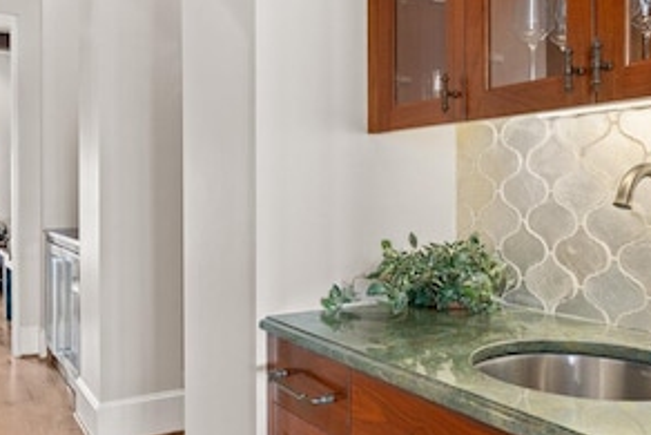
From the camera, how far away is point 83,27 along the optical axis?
365 cm

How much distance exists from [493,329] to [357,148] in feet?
2.04

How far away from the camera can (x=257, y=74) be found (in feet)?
5.54

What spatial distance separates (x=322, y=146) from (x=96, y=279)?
2.03 meters

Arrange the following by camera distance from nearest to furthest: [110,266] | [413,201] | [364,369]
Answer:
[364,369] → [413,201] → [110,266]

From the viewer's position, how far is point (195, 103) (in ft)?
6.81

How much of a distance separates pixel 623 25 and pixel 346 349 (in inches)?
31.5

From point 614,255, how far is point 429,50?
2.15 feet

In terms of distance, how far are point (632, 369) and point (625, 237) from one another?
1.04ft

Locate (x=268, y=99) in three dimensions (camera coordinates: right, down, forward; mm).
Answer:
(-145, -305, 1703)

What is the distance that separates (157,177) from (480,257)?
7.11 ft

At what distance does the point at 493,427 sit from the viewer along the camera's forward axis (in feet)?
3.28

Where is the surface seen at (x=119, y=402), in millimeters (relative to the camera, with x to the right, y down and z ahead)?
(-1033, 925, 3365)

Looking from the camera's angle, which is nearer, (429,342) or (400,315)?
(429,342)

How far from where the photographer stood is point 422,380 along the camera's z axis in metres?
1.14

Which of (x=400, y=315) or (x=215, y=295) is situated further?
(x=215, y=295)

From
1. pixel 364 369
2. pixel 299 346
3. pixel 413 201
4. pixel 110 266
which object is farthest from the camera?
pixel 110 266

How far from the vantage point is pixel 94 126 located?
339 centimetres

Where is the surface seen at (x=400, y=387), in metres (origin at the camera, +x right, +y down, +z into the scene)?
(0.13, 0.30, 1.21)

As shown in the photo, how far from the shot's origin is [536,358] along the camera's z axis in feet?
4.68

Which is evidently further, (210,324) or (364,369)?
(210,324)

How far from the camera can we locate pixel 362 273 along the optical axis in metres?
1.86

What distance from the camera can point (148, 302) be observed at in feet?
11.3
